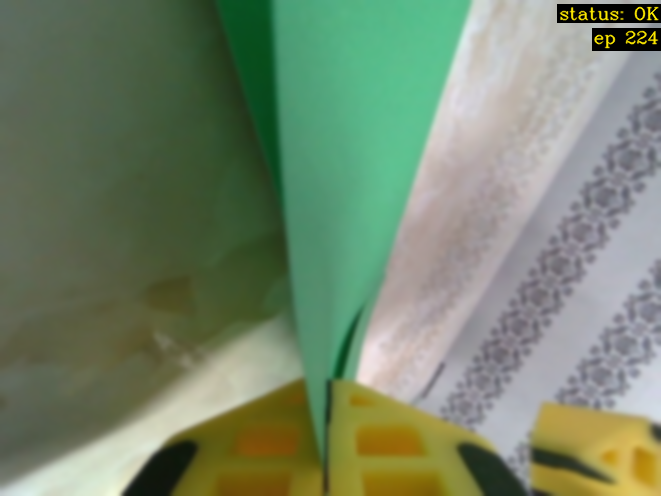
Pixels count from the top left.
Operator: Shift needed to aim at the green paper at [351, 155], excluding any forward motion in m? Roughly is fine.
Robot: 0.00m to the right, 0.05m up
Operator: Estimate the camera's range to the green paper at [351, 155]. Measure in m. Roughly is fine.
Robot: 0.08m
